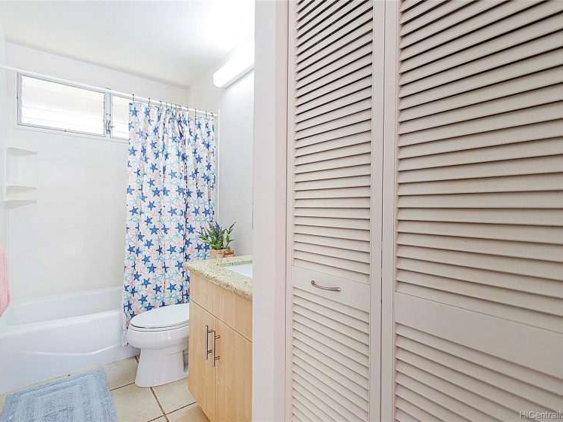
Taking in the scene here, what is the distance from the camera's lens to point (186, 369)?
7.21 ft

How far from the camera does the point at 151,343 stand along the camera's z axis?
6.31 feet

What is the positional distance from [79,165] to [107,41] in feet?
3.82

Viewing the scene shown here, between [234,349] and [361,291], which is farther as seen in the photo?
[234,349]

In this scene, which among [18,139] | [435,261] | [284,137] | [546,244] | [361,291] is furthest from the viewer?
[18,139]

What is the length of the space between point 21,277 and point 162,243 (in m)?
1.31

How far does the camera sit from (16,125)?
2.50 m

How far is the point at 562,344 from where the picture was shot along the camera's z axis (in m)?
0.49

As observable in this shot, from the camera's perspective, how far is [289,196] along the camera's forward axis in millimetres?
1021

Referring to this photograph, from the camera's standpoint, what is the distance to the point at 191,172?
2.66 m

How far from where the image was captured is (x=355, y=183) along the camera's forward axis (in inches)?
32.1

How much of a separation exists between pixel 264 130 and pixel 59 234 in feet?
8.68

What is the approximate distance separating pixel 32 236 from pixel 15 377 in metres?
1.19

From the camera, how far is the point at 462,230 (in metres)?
0.61

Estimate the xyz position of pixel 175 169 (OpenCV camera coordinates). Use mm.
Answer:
(-936, -371, 2571)

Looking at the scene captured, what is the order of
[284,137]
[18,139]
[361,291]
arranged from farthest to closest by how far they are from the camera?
1. [18,139]
2. [284,137]
3. [361,291]

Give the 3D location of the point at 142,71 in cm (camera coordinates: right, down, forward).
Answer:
(-143, -143, 298)

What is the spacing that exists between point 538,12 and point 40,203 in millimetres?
3356

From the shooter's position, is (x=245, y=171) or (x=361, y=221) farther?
(x=245, y=171)

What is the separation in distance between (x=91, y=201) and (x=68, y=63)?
1315mm

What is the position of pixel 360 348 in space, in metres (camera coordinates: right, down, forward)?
(0.21, 0.37, 0.79)

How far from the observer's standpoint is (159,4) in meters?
1.98

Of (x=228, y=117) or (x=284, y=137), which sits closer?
(x=284, y=137)
